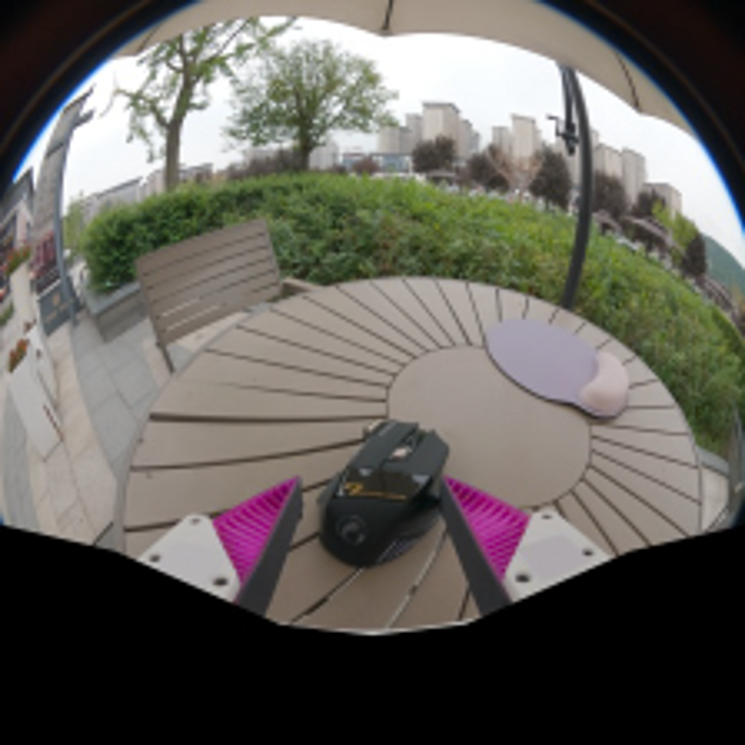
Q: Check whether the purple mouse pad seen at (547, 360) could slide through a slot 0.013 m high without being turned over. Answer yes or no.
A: no
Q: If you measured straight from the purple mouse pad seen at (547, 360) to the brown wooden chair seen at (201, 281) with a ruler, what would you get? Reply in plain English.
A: roughly 0.927 m
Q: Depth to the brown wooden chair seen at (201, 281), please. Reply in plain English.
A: Roughly 0.767 m from the viewpoint.
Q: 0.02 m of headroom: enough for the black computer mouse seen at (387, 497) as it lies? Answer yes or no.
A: no
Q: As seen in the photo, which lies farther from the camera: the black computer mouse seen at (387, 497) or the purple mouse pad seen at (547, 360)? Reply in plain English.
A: The purple mouse pad, by depth.
